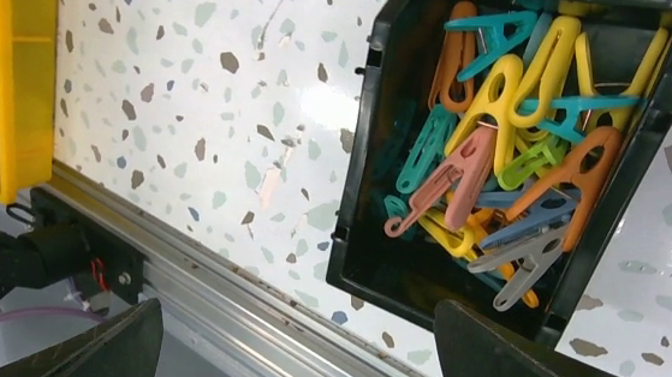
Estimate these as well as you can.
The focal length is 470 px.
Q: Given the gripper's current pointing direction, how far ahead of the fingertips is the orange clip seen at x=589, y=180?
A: 7.8 centimetres
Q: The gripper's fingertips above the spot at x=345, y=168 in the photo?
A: no
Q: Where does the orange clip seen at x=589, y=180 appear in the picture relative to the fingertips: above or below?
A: above
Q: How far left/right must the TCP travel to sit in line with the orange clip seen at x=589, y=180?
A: 13.1 centimetres right
